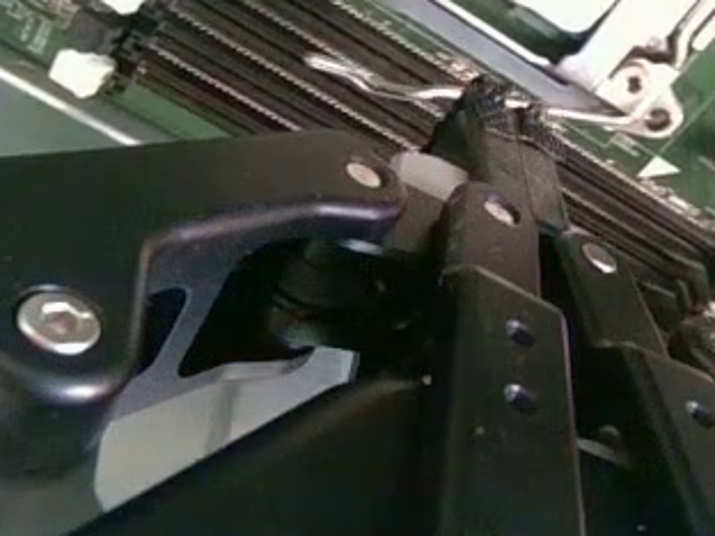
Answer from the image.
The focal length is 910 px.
What's the length of the vector from the point at [477, 49] to the point at [285, 88] in inches? Digits only.

1.6

Need depth of the point at [42, 406] from the camera. (Unit: inches) Digits only.

2.7

depth check: the point at [147, 172] beyond the point at [49, 411]? True or false?

True.

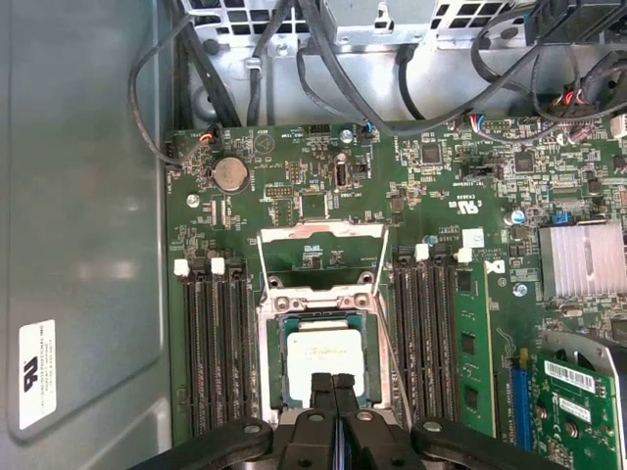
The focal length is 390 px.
What's the length of the vector from the point at [348, 23] to the point at [297, 238] in inches? Digits only.

4.6

Need depth of the point at [348, 23] from the camera. (Unit: inches) Digits only.

6.2

depth check: the point at [98, 381] beyond the point at [543, 412]? True or false?

False.

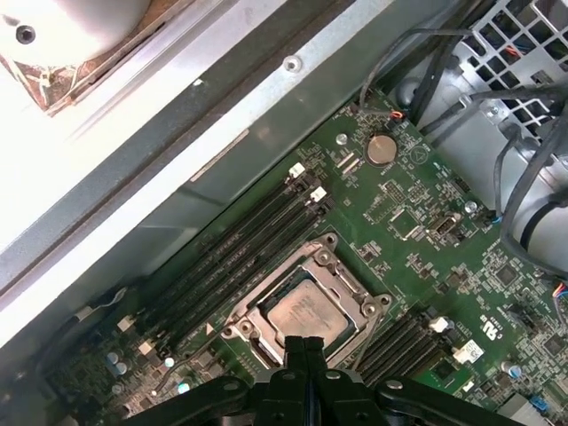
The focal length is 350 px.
What's the length of the vector from the point at [508, 40] to the point at [113, 172] in inches? Digits only.

9.4

Need depth of the point at [244, 224] from the camera. (Unit: inches) Digits only.

9.4

depth check: the point at [131, 183] beyond the point at [46, 61]? True or false?

False.

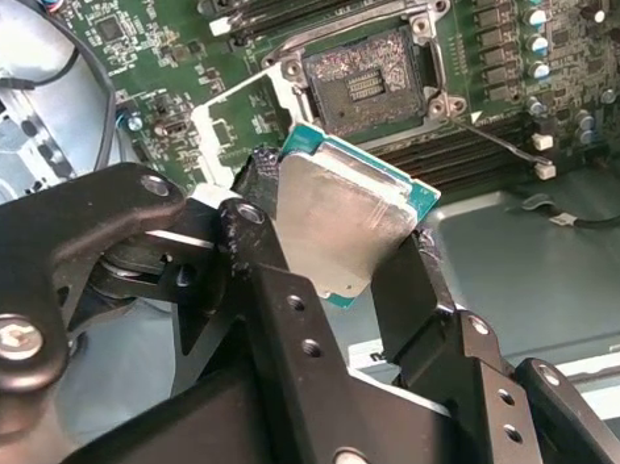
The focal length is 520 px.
What's the length of the vector from the point at [460, 408] to the point at [219, 388] in inches? Digits only.

1.8

Need depth of the point at [267, 70] from the camera. (Unit: inches) Digits only.

10.7

depth check: the point at [186, 404] beyond the point at [416, 172]? True or false?

False.

